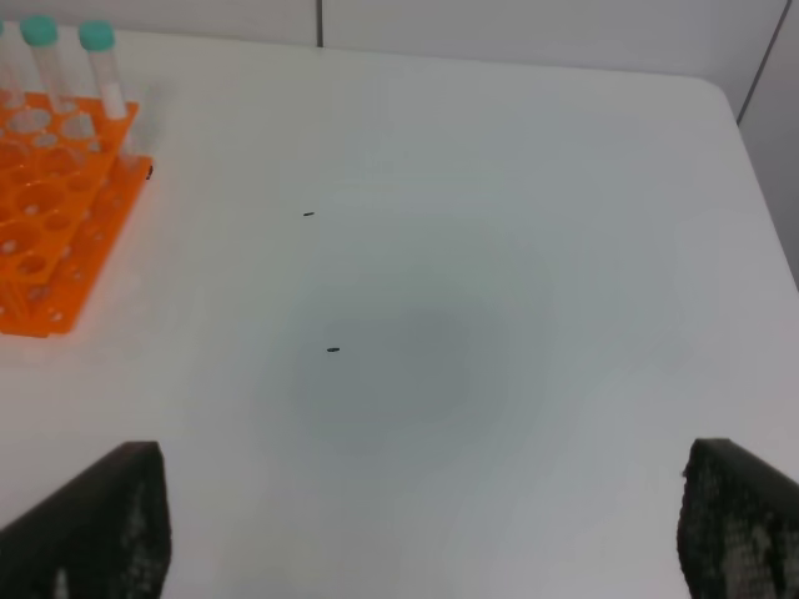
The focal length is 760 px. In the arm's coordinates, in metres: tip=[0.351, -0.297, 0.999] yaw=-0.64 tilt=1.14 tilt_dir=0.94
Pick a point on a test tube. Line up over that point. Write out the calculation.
Test tube: at (95, 34)
Where the gripper would land: below the picture
Gap right in the picture ≈ -0.183 m
Gap up in the picture ≈ 0.385 m
Picture right, in the arm's axes = (cos(yaw), sin(yaw)) = (cos(-0.64), sin(-0.64)) = (0.802, -0.597)
Picture up, in the arm's axes = (-sin(yaw), cos(yaw)) = (0.597, 0.802)
Move = gap right · picture right + gap up · picture up = -0.183 · (0.802, -0.597) + 0.385 · (0.597, 0.802) = (0.083, 0.418) m
Goal = tip + move = (0.351, -0.297) + (0.083, 0.418) = (0.434, 0.121) m
Distance to move = √(0.083² + 0.418²) = 0.426 m
Lined up before the move (within 0.02 m)? 0.426 ≥ 0.02, so no
